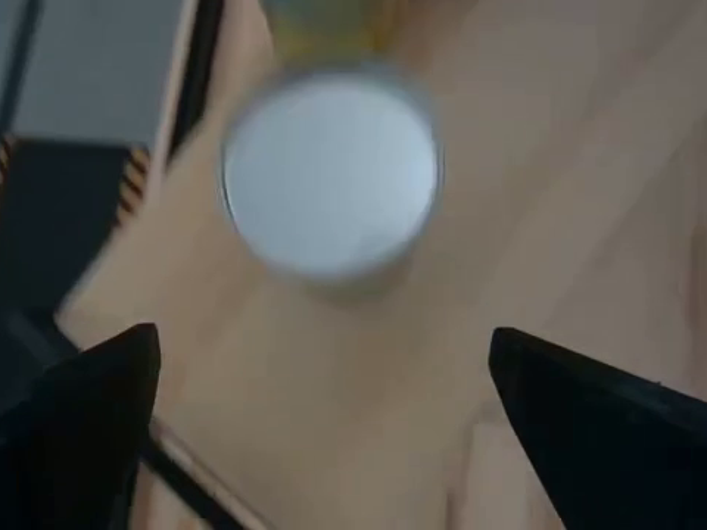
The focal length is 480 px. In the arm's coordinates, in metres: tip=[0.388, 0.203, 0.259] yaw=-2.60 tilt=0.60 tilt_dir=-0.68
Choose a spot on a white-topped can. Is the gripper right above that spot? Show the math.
White-topped can: at (332, 174)
Going straight down, the gripper lands at: (374, 361)
Gap right in the picture ≈ -0.004 m
Gap up in the picture ≈ 0.052 m
Picture right, in the arm's axes = (cos(yaw), sin(yaw)) = (cos(-2.60), sin(-2.60)) = (-0.857, -0.516)
Picture up, in the arm's axes = (-sin(yaw), cos(yaw)) = (0.516, -0.857)
Move = gap right · picture right + gap up · picture up = -0.004 · (-0.857, -0.516) + 0.052 · (0.516, -0.857) = (0.030, -0.042) m
Target = tip + move = (0.388, 0.203) + (0.030, -0.042) = (0.418, 0.161) m
Length of the move = √(0.030² + (-0.042)²) = 0.052 m
Lined up (within 0.02 m)? 0.052 ≥ 0.02, so no
